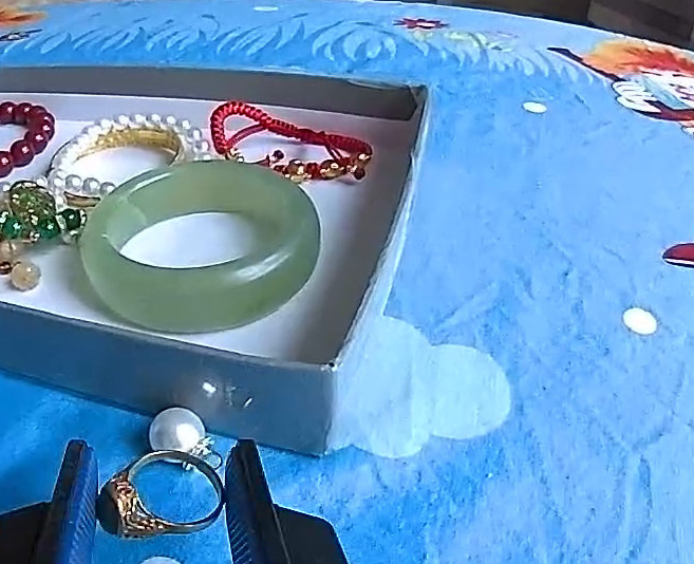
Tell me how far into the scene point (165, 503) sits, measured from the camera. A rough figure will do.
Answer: about 14 centimeters
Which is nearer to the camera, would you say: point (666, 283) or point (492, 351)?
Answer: point (492, 351)
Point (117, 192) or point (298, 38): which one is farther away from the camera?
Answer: point (298, 38)
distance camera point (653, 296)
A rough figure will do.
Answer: about 22 centimeters
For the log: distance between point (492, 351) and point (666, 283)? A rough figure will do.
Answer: about 9 centimeters
